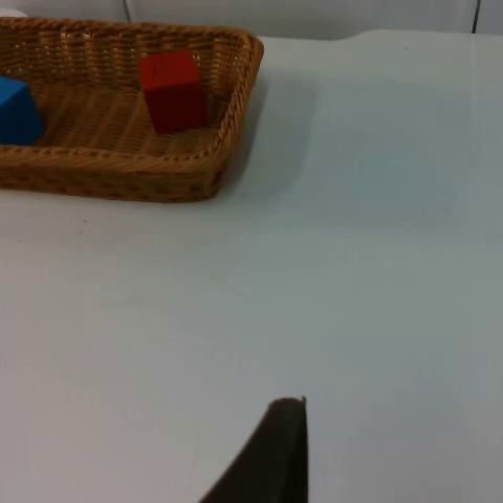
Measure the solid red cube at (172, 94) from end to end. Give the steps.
Physical span ≈ 6.8 cm
Edges: (166, 53), (179, 130)
Span in pixels = √((179 - 166)² + (130 - 53)²) = 78 px
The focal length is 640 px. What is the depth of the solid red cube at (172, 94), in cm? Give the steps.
Depth = focal length · physical span / span in pixels = 640 · 6.8 / 78 = 55.8 cm
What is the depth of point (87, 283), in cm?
49.0
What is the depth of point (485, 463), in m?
0.397
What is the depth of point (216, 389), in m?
0.431
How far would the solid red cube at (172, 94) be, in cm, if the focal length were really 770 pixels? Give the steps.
Depth = focal length · physical span / span in pixels = 770 · 6.8 / 78 = 67.1 cm
